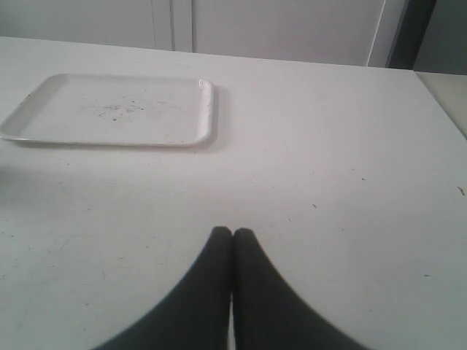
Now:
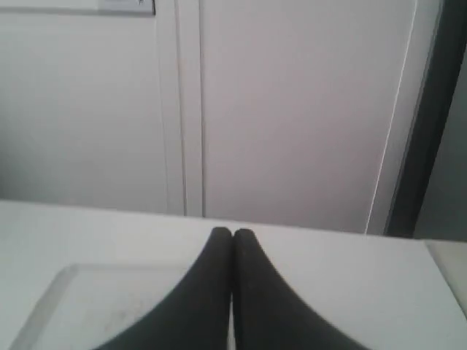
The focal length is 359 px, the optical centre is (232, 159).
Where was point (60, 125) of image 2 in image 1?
out of view
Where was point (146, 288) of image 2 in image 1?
[138, 88]
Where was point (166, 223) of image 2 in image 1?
[156, 52]
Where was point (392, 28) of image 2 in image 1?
out of view
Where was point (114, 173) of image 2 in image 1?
[99, 42]
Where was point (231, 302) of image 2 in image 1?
on the gripper
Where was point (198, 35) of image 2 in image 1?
out of view
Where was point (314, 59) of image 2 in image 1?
out of view
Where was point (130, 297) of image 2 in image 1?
[122, 93]
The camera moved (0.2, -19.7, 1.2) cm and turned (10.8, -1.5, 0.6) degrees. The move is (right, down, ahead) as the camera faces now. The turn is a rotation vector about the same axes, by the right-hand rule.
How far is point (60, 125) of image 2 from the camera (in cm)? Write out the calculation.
In image 1: out of view, so can't triangulate
Estimated depth ≈ 118.1 cm
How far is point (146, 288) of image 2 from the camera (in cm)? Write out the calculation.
In image 1: (138, 88)
Lens distortion: small
Corrected for the turn = (138, 88) rotated by (-10.8, 1.5, -0.6) degrees = (149, 158)
Disparity in y = 158 − 288 = -130 px
Pixels from centre = 158 − 159 = -1 px
Depth = (focal length × move down − pixels from centre × move ahead) / disparity = (359 × (-19.7) − (-1) × 1.2) / (-130) = (-7072.3 − (-1.2)) / (-130) = -7071.1 / (-130) = 54.4 cm
